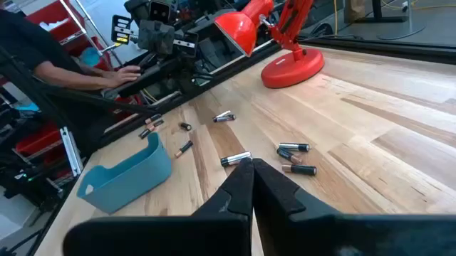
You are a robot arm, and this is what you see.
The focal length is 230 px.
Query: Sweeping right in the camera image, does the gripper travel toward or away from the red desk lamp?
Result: Toward.
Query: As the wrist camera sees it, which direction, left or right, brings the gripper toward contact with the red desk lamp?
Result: Right.
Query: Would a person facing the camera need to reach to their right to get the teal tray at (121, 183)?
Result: Yes.
